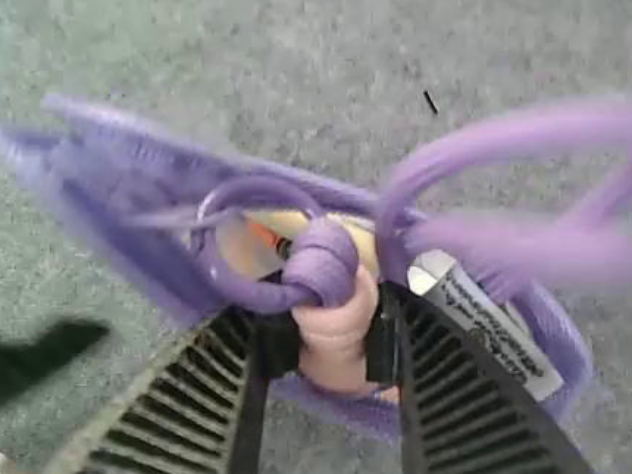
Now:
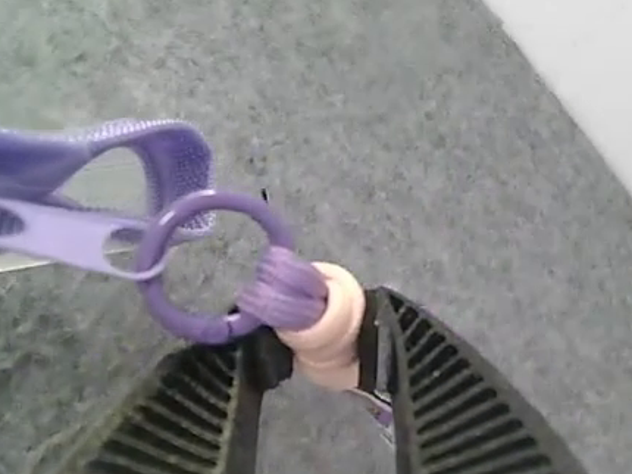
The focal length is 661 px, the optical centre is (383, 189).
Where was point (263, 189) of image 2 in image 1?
[424, 90]
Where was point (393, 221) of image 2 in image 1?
[557, 82]
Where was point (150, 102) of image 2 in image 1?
[302, 48]
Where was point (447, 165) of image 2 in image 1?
[599, 8]
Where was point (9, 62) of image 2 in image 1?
[183, 54]
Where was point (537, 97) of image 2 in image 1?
out of view
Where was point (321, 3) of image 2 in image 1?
out of view
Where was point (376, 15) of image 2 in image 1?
out of view
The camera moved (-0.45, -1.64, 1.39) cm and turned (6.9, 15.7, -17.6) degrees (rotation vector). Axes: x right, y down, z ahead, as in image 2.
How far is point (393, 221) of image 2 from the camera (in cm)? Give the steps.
Same point in image 1: (557, 82)
Lens distortion: small
Corrected for the turn = (557, 82) rotated by (-6.9, -15.7, 17.6) degrees = (385, 192)
Disparity in y = 192 - 221 = -29 px
Pixels from centre = 192 - 189 = 3 px
Depth = (focal length * move down - pixels from centre * move ahead) / disparity = (661 * (-1.64) - 3 * 1.39) / (-29) = (-1084.04 - 4.17) / (-29) = -1088.21 / (-29) = 37.5 cm
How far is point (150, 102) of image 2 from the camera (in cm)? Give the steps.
Same point in image 1: (302, 48)
Lens distortion: small
Corrected for the turn = (302, 48) rotated by (-6.9, -15.7, 17.6) degrees = (151, 75)
Disparity in y = 75 - 102 = -27 px
Pixels from centre = 75 - 189 = -114 px
Depth = (focal length * move down - pixels from centre * move ahead) / disparity = (661 * (-1.64) - (-114) * 1.39) / (-27) = (-1084.04 - (-158.46)) / (-27) = -925.58 / (-27) = 34.3 cm
